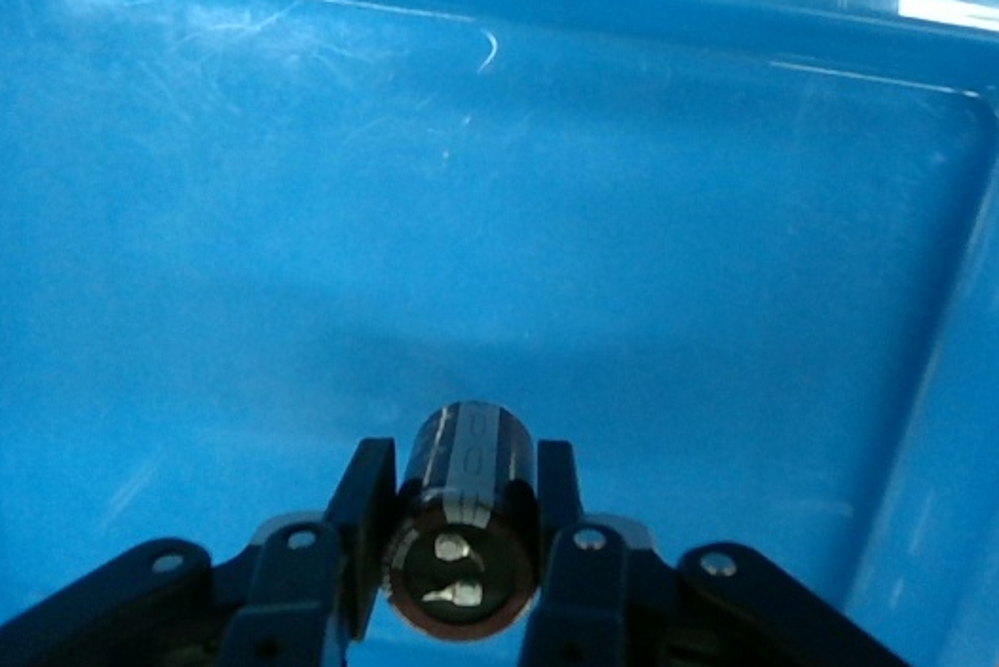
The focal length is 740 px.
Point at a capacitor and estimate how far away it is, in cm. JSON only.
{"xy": [458, 574], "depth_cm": 13.8}
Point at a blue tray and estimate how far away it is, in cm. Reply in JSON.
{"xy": [285, 160], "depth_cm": 18.7}
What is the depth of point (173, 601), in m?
0.10
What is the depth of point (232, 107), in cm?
18.4
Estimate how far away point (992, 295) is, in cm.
18.3
